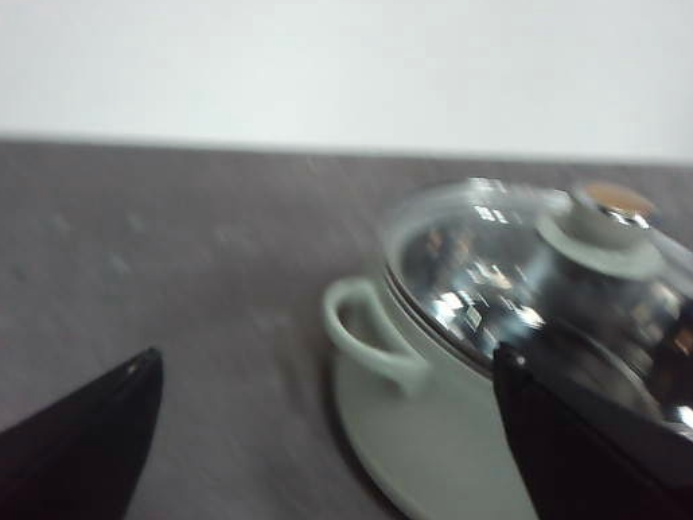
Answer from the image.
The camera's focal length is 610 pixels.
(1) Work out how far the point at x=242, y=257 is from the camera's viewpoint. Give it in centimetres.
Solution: 55.9 centimetres.
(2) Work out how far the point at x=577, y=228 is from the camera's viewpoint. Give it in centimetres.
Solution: 32.8 centimetres.
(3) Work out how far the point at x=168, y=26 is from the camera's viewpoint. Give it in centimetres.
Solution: 66.6 centimetres.
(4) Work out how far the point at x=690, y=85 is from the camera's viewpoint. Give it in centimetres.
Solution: 90.3 centimetres.
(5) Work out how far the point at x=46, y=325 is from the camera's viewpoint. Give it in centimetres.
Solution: 43.8 centimetres.
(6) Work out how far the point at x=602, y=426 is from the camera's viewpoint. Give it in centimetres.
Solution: 9.5 centimetres.
